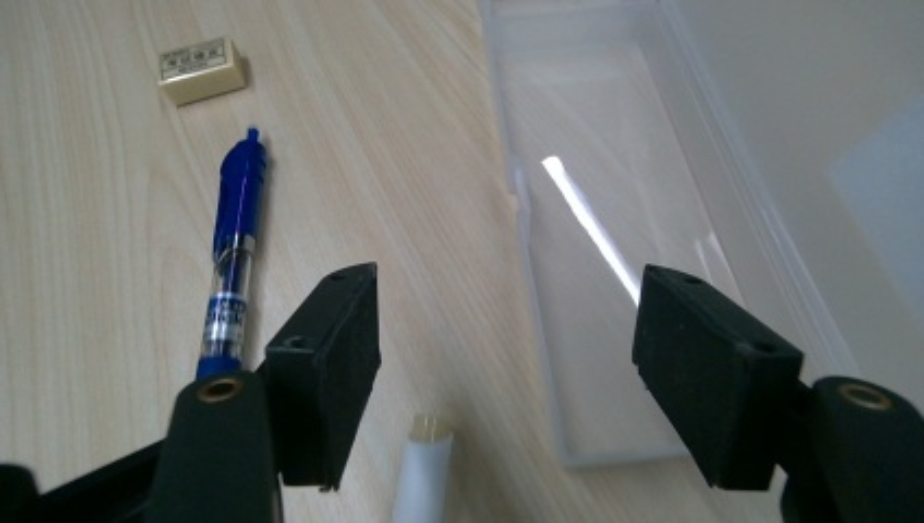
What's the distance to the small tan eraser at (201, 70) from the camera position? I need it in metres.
About 0.197 metres
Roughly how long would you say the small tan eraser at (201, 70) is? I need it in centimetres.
About 3.5 centimetres
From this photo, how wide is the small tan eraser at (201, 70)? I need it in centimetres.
About 2.3 centimetres
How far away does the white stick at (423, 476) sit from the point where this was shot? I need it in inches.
About 4.7 inches
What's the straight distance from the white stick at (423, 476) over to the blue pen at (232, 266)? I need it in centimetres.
About 9.1 centimetres
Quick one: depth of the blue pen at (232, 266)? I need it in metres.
About 0.155 metres
